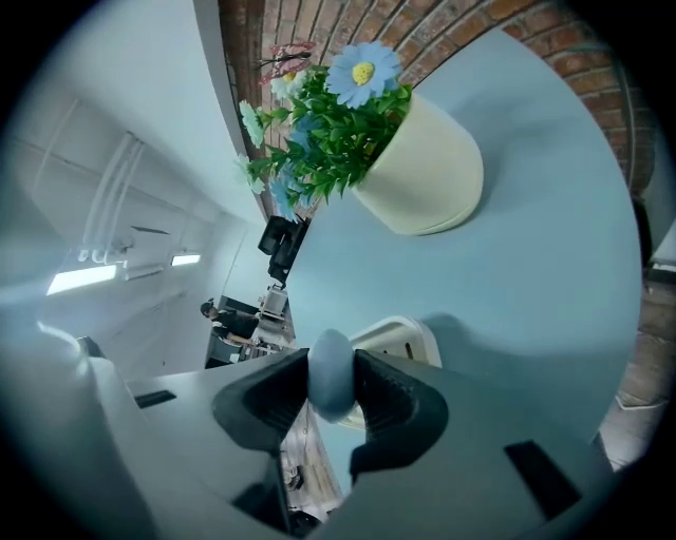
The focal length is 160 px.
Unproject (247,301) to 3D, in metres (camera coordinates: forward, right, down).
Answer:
(4.573, -2.787, 0.923)

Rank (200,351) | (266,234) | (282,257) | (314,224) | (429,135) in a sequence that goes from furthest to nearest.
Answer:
1. (200,351)
2. (282,257)
3. (266,234)
4. (314,224)
5. (429,135)

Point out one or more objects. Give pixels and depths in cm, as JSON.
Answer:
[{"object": "pot", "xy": [423, 174], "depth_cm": 8.6}, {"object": "soap", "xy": [329, 369], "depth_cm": 7.9}, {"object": "dish", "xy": [408, 335], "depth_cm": 10.2}]

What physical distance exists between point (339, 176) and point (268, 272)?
4.788m

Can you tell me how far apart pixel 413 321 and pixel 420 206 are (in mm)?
82

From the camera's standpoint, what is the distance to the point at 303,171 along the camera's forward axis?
4.01 inches

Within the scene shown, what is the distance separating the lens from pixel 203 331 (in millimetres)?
4068

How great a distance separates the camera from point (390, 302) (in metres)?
0.149

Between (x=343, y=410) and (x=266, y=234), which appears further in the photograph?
(x=266, y=234)

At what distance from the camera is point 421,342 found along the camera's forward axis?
3.41 inches

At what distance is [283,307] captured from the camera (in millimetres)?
4426

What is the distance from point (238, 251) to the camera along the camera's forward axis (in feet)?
14.035

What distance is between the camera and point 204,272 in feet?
13.060

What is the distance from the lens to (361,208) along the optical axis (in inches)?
12.40

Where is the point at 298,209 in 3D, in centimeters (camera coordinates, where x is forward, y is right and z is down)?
(204.4, -51.7, -85.2)

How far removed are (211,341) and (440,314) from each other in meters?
5.968

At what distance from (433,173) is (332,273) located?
26.2cm

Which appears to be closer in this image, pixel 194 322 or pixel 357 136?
pixel 357 136
